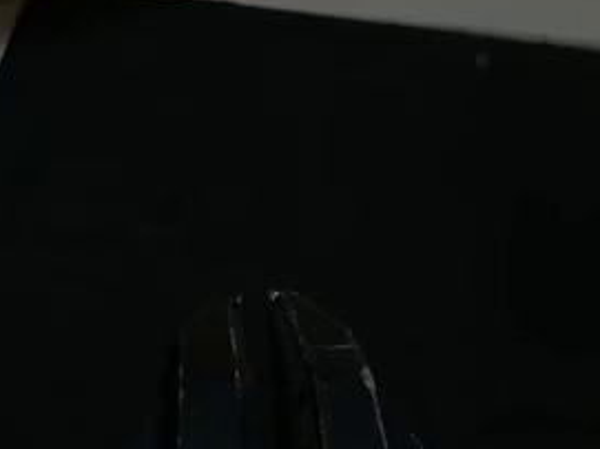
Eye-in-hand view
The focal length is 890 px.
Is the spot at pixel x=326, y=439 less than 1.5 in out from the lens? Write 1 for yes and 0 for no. 0
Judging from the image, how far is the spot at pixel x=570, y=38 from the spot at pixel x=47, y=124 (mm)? about 497 mm
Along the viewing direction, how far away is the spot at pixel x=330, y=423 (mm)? about 79 mm
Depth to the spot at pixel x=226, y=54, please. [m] about 0.857 m
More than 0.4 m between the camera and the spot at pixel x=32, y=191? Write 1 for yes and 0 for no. 1
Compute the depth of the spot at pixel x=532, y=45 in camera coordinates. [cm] about 85.0 cm
